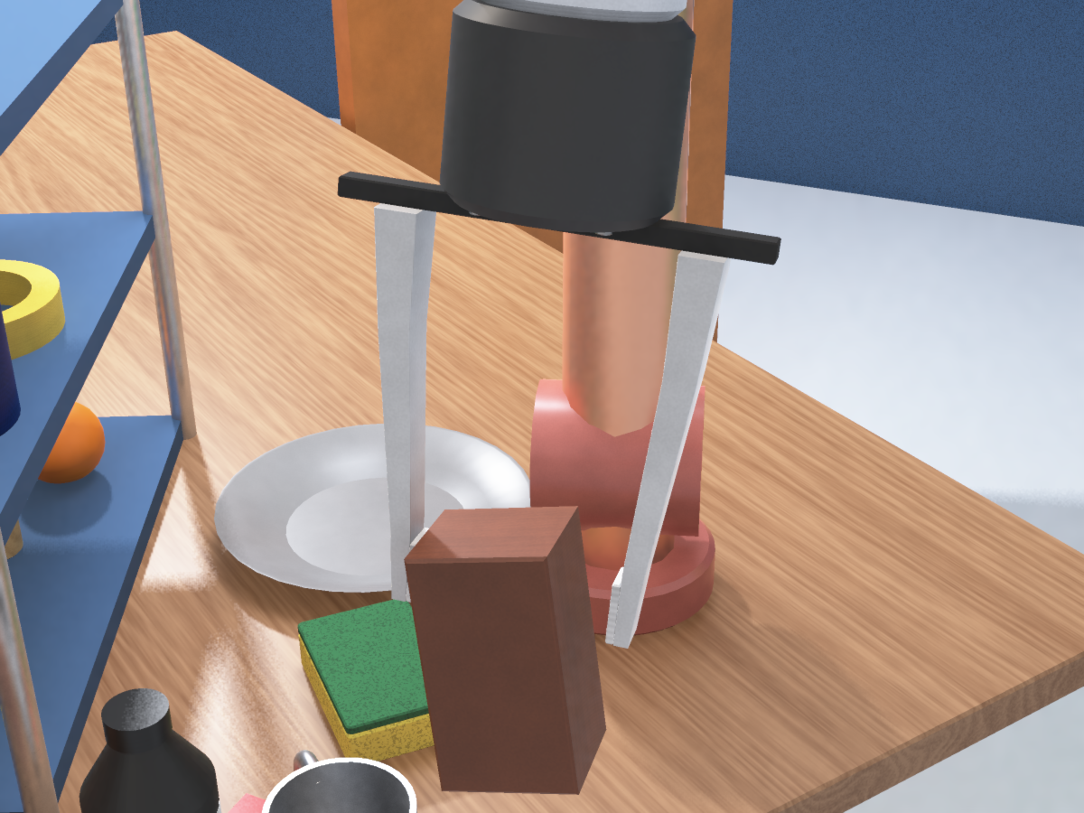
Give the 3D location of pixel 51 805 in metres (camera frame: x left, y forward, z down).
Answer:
(0.260, 0.835, 0.211)

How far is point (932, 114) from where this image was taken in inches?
138.01

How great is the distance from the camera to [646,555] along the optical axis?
0.447 m

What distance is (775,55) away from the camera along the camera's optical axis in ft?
11.815

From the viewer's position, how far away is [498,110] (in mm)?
393

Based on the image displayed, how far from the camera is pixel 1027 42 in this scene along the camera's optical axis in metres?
3.350

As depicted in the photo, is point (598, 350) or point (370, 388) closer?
point (598, 350)

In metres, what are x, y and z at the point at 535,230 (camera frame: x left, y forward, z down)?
(0.009, 2.113, -0.235)

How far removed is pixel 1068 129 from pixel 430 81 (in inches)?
76.61

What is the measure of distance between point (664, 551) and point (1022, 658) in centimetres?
23.1

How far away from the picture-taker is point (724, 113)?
2215 millimetres

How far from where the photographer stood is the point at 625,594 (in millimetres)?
452

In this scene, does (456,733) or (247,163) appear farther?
(247,163)

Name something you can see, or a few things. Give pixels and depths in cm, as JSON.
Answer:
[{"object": "plate", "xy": [341, 503], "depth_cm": 113.8}, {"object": "block", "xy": [508, 649], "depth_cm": 45.2}]

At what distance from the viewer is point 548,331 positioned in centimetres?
139.4

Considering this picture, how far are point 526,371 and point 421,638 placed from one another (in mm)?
875

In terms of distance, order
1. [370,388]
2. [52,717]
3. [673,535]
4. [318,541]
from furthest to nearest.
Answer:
[370,388]
[318,541]
[673,535]
[52,717]

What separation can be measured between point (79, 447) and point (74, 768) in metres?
0.286
